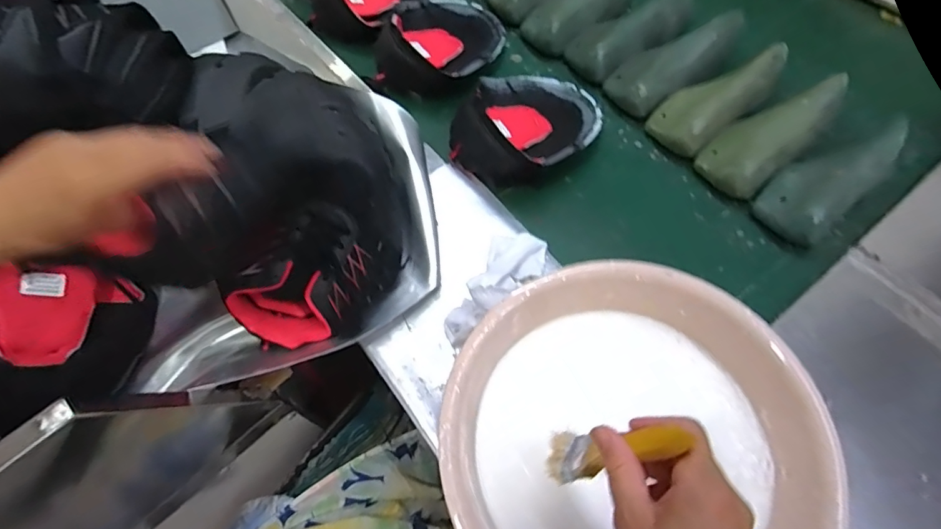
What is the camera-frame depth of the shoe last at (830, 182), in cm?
63.5
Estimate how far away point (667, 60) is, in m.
0.738
